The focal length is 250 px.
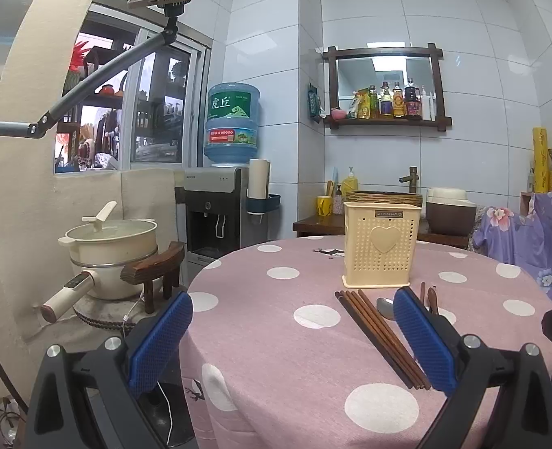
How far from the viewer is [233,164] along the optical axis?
1117mm

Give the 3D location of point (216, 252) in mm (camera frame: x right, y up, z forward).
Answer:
(-283, -133, 1165)

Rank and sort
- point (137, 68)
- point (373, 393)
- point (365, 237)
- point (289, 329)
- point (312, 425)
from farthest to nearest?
point (137, 68) → point (365, 237) → point (289, 329) → point (373, 393) → point (312, 425)

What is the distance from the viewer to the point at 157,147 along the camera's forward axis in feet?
3.65

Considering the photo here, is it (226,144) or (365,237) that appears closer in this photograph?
(365,237)

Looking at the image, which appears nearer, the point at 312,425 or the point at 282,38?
the point at 312,425

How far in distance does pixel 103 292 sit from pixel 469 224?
1.27 meters

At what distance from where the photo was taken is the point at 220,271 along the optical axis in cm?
54.2

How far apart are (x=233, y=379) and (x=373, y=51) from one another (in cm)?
169.7

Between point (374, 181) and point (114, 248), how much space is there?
4.437 ft

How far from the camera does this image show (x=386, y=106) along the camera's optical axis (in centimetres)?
120.0

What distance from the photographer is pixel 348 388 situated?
0.663 ft

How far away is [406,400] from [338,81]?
5.385 feet

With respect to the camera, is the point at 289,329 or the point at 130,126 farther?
the point at 130,126

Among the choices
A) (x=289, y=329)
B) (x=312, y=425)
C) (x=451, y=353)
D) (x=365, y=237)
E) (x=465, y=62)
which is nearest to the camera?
(x=451, y=353)

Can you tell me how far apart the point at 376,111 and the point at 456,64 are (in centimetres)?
67.2

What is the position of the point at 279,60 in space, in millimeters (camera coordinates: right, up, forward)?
(3, 880, 1132)

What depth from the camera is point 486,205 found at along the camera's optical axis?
1.08 meters

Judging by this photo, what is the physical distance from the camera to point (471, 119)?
1.03m

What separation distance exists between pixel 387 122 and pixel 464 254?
3.120ft

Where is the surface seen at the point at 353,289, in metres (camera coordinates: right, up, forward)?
(0.144, -0.122, 0.443)

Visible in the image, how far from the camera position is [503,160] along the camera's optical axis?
96.8cm

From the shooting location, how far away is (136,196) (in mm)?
956
